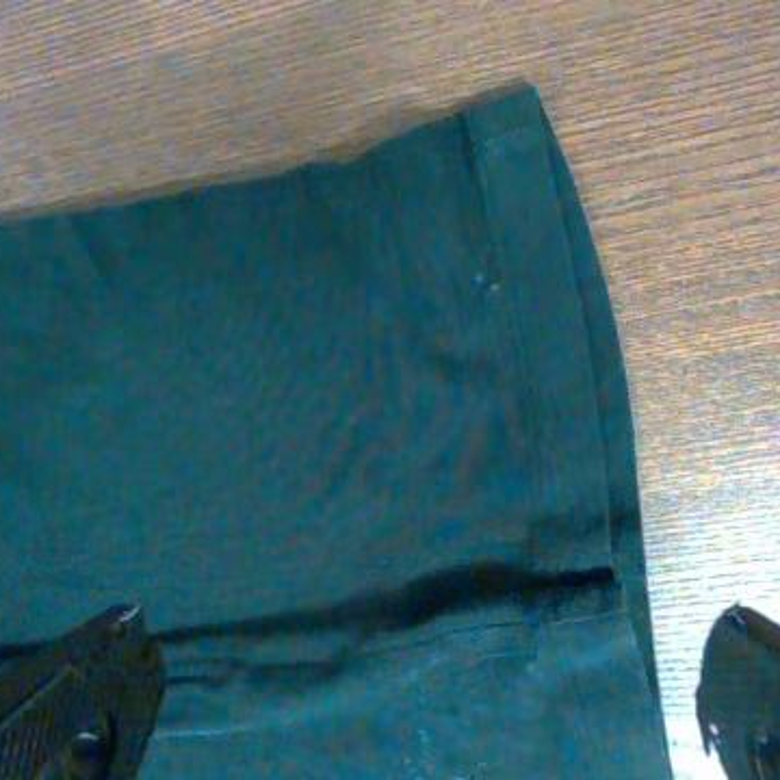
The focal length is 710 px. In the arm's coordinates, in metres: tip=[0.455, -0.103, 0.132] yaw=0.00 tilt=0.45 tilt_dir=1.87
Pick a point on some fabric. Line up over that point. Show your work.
Fabric: pixel (235, 404)
Going straight down, the gripper lands at: (490, 497)
Gap right in the image: about -0.088 m
Gap up in the image: about 0.029 m
Image right, in the arm's axes = (cos(yaw), sin(yaw)) = (cos(0.00), sin(0.00)) = (1.000, 0.000)
Image up, in the arm's axes = (-sin(yaw), cos(yaw)) = (0.000, 1.000)
Move = gap right * image right + gap up * image up = -0.088 * (1.000, 0.000) + 0.029 * (0.000, 1.000) = (-0.088, 0.029) m
Goal = tip + move = (0.455, -0.103) + (-0.088, 0.029) = (0.367, -0.074) m
Length of the move = sqrt((-0.088)^2 + 0.029^2) = 0.093 m
Lined up already (within 0.02 m)? 0.093 >= 0.02, so no
